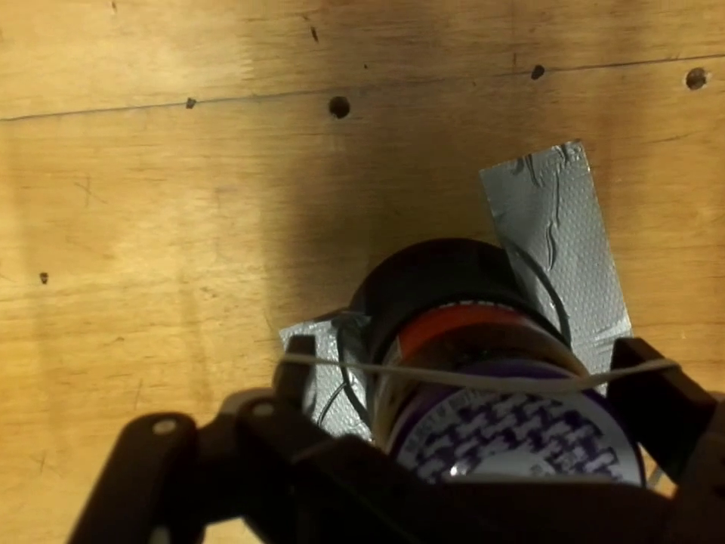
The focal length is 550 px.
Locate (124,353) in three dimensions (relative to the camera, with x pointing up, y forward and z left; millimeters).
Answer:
(-42, 281, 121)

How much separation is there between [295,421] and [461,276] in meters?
0.142

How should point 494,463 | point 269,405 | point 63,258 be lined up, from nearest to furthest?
point 269,405 → point 494,463 → point 63,258

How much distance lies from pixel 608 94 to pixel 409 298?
133mm

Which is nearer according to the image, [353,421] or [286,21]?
[286,21]

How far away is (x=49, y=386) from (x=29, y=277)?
57 millimetres

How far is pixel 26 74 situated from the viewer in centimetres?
26.0

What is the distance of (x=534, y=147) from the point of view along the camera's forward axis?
25.8 cm

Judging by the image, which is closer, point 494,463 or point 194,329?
point 494,463

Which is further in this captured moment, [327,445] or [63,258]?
[63,258]

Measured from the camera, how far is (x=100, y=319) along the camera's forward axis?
27.8 centimetres

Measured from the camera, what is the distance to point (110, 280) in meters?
0.275

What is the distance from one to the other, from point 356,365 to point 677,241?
16.3 cm

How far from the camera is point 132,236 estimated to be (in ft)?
0.888

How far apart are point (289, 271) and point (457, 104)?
11.2 centimetres

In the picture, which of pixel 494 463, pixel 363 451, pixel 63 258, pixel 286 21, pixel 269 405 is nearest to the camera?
pixel 363 451

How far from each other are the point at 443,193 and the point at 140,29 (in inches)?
6.27

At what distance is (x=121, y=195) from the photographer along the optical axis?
0.878 feet

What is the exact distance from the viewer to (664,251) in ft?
0.868

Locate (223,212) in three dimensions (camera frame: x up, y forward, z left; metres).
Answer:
(0.029, 0.268, 0.067)

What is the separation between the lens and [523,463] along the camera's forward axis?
140mm

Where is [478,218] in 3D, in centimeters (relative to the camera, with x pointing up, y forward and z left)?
(2.5, 26.5, -5.5)

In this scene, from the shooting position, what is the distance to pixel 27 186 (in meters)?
0.268
